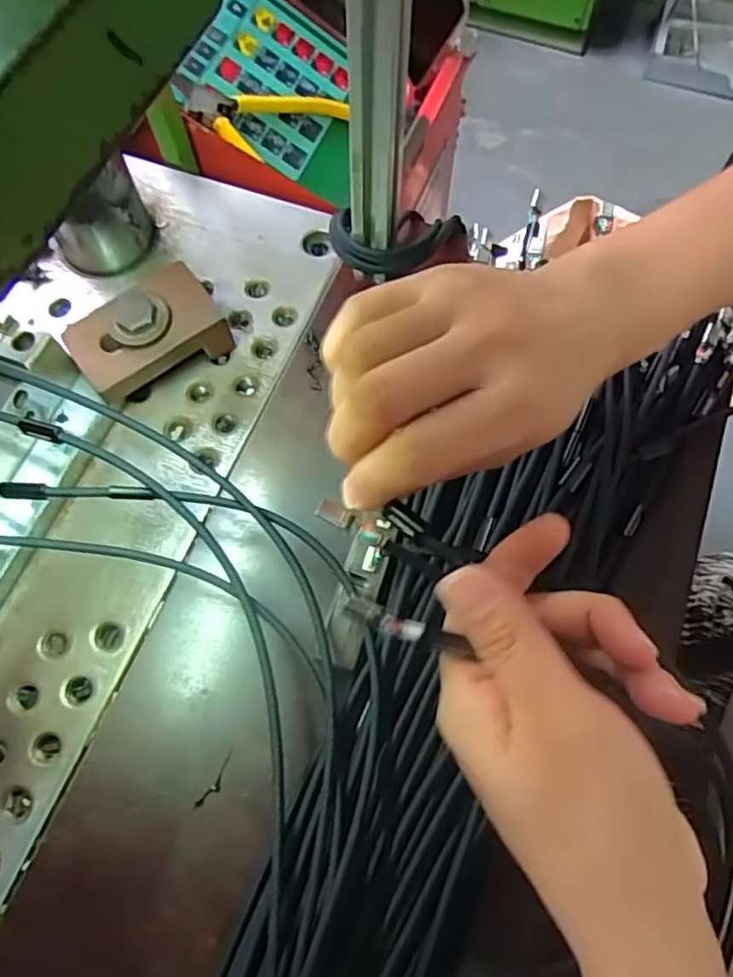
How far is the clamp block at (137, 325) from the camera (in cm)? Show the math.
Endpoints: (87, 380), (212, 297)
True span ≈ 7.8 cm
Apparent span = √((212 − 87)² + (380 − 297)²) = 150 px
Focal length ≈ 650 px
Distance = focal length × true span / apparent span = 650 × 7.8 / 150 = 33.8 cm
